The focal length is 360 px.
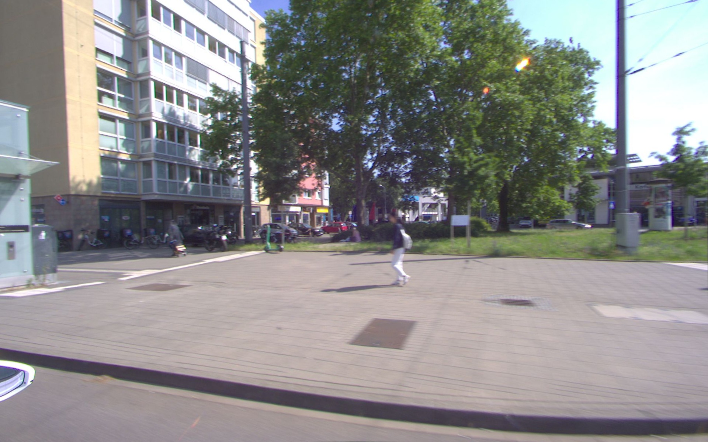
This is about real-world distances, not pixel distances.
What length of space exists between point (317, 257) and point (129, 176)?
19.1m

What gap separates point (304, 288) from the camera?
27.0ft

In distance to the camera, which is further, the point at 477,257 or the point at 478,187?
the point at 478,187

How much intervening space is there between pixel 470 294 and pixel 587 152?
109ft

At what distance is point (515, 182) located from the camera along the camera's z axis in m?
33.9

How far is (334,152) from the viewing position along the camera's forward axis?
75.2ft

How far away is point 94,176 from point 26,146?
16.1 metres

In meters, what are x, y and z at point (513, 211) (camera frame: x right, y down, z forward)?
(15.20, -1.48, 34.69)

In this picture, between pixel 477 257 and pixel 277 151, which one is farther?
pixel 277 151

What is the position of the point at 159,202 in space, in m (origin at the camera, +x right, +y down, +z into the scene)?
(-14.66, -1.80, 27.25)

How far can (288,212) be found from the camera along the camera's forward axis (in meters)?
43.8

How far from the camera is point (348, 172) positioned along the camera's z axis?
109 feet

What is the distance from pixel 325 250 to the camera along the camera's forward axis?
50.4 ft

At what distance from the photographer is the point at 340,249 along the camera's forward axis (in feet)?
49.3

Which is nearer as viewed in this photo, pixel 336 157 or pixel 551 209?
pixel 336 157

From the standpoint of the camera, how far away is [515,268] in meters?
10.3

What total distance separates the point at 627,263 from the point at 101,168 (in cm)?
2768

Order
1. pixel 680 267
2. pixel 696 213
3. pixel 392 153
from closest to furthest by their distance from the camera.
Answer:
pixel 680 267
pixel 392 153
pixel 696 213

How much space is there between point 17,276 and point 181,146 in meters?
20.8

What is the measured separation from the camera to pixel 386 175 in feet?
116

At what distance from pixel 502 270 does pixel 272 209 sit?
33726 millimetres

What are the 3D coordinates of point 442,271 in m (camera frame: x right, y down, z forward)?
(2.41, 1.15, 9.88)

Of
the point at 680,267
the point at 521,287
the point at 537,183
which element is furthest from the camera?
the point at 537,183
